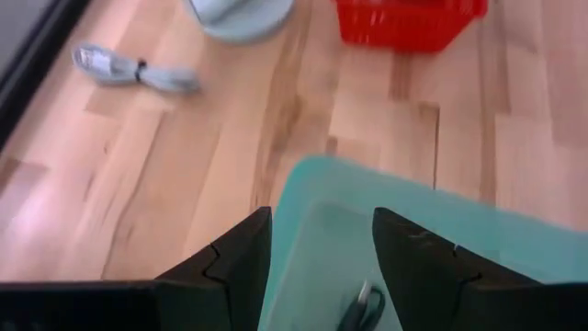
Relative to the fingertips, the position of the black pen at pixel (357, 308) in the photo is lower.
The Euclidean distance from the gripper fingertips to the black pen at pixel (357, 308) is 0.118 m.
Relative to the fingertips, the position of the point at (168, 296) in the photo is lower.
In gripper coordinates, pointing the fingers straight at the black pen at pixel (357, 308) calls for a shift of 0.030 m to the right and 0.099 m down.
